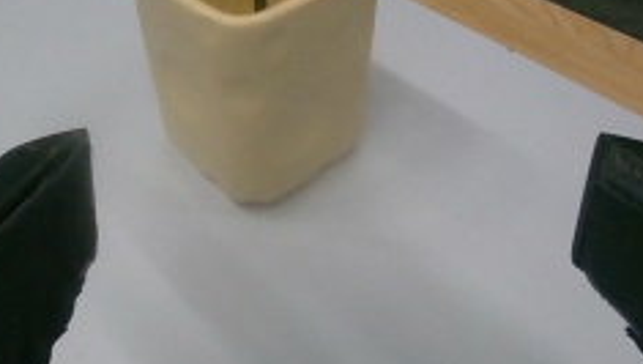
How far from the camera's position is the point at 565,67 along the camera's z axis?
1.294 feet

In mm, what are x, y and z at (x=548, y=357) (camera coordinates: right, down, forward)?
(89, 68, 247)

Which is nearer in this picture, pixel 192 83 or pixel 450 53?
pixel 192 83

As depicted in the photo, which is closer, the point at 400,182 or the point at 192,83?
the point at 192,83

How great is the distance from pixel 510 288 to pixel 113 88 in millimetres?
237

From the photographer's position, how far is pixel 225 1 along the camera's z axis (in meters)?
0.28

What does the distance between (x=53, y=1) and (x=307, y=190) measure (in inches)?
9.50

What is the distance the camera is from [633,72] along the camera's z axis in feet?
1.29

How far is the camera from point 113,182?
29.4 cm

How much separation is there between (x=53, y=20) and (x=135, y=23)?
0.06 metres

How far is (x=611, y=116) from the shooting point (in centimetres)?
33.6

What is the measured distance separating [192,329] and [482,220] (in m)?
0.14

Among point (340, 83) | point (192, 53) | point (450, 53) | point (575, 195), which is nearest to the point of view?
point (192, 53)

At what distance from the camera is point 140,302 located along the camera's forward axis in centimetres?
25.3

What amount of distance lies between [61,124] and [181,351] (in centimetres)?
15.3

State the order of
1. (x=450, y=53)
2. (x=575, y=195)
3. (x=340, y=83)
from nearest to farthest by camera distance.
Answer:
(x=340, y=83)
(x=575, y=195)
(x=450, y=53)

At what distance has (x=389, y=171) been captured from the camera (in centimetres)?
30.6

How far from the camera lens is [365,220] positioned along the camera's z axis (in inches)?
11.23

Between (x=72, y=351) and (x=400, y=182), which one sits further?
(x=400, y=182)

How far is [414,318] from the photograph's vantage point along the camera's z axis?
0.26 metres

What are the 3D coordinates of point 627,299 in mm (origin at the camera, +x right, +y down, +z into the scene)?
(42, 16, 86)

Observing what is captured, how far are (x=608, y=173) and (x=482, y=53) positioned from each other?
296 millimetres

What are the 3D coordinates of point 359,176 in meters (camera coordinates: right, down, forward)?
(0.019, -0.003, 0.302)
